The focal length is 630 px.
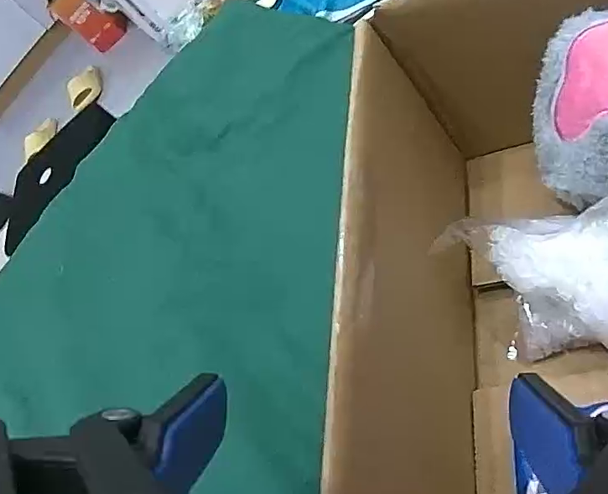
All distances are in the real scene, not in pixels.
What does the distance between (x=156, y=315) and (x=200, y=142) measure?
13.7 cm

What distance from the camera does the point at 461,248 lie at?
9.65 inches

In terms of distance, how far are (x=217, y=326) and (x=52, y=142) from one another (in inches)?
41.42

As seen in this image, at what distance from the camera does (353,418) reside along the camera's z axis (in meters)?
0.150

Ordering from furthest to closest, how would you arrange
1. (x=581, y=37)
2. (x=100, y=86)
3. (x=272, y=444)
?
(x=100, y=86) → (x=272, y=444) → (x=581, y=37)

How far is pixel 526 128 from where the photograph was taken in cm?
25.4

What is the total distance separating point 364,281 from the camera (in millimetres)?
171

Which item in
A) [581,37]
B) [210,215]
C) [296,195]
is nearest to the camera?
[581,37]

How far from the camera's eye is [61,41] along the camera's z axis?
2.332 meters

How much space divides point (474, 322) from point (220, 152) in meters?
0.248

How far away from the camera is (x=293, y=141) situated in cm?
38.7

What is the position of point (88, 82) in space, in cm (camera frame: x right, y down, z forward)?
(-67.5, -50.1, 180.5)

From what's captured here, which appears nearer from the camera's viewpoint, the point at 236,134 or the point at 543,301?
the point at 543,301

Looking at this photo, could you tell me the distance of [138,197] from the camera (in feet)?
1.536

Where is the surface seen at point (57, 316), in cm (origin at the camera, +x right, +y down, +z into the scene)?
(-19.5, 5.5, 46.2)

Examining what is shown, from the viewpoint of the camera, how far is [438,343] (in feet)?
0.669

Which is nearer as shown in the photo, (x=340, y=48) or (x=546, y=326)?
(x=546, y=326)

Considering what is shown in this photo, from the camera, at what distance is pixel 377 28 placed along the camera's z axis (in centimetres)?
22.4

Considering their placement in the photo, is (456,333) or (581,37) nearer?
(581,37)

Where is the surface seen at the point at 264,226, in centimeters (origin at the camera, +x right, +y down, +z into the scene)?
(-2.3, -1.2, 36.6)

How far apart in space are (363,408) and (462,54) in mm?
144

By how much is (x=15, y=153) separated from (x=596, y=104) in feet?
7.282

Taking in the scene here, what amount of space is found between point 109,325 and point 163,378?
0.081m
